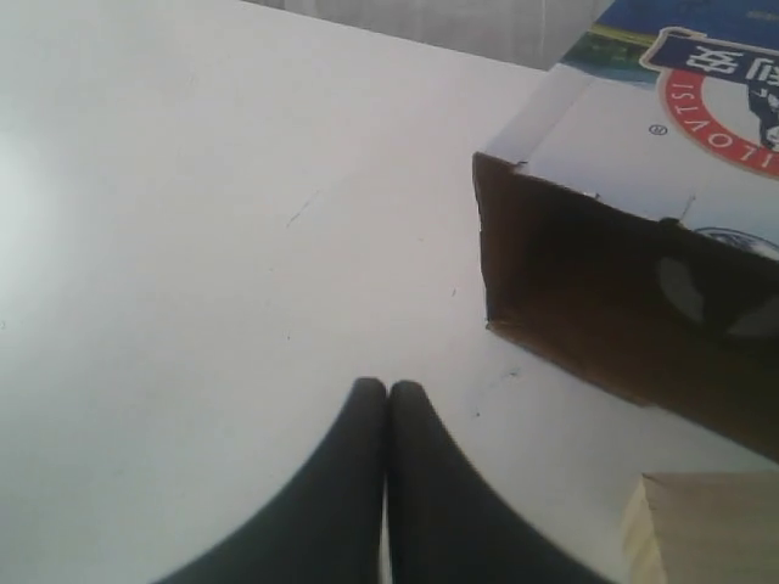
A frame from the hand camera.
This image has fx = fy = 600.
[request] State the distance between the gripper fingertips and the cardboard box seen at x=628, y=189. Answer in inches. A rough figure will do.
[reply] 7in
